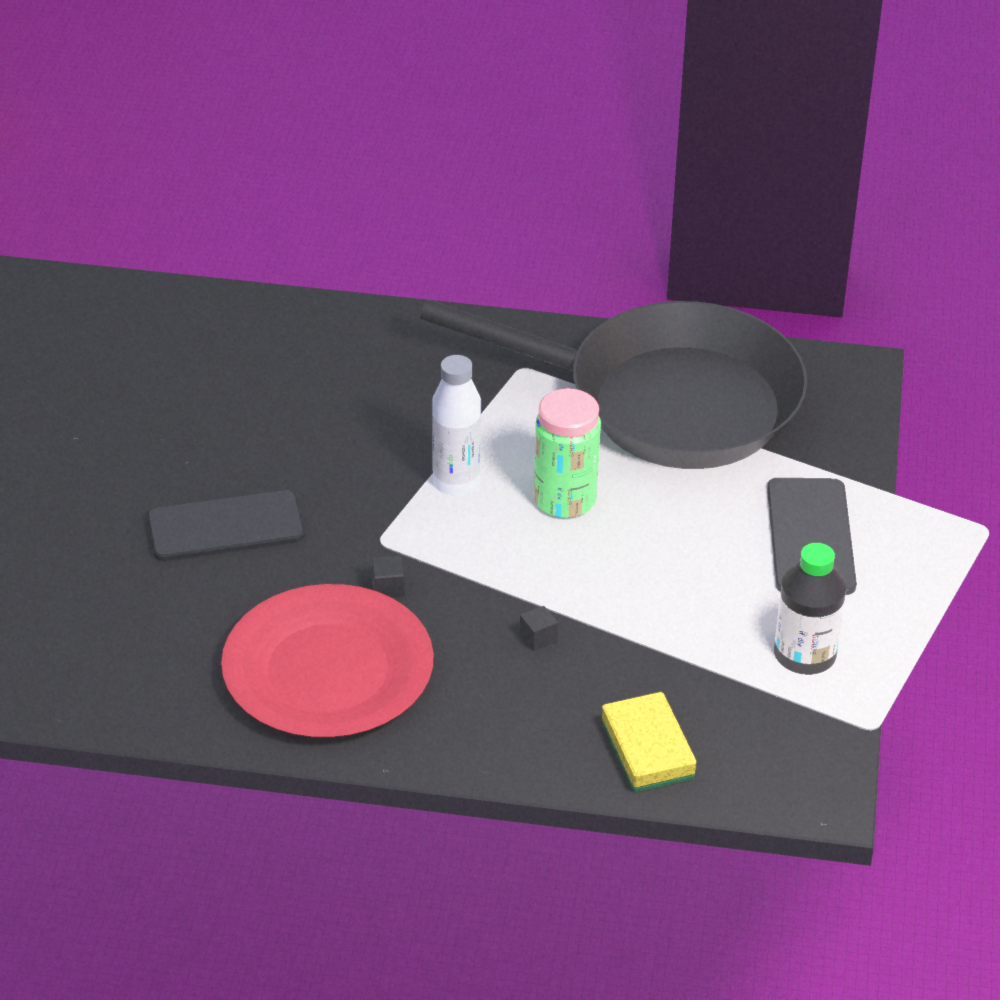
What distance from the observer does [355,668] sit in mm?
2480

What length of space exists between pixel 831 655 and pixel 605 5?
2.55m

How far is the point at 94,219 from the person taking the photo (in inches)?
169.77

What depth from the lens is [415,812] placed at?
3.40m

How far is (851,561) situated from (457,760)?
45.5cm

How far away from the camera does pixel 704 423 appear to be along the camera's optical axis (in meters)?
2.74

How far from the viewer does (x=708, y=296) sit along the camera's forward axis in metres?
4.16

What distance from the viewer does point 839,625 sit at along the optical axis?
246.0cm

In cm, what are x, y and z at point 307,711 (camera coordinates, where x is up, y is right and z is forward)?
(-19.3, -17.6, 243.7)

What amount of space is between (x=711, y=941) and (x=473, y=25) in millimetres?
2059

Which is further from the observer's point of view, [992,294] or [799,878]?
[992,294]

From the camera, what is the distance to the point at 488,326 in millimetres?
2759

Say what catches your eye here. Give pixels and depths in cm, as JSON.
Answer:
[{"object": "sponge", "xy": [648, 742], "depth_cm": 238.9}]

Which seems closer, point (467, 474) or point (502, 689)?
point (502, 689)

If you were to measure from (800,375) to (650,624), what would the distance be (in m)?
0.36

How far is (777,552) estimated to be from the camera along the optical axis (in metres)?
2.59

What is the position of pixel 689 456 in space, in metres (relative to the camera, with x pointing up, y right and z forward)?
(0.043, 0.189, 2.658)

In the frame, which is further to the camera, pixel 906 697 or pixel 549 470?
pixel 906 697
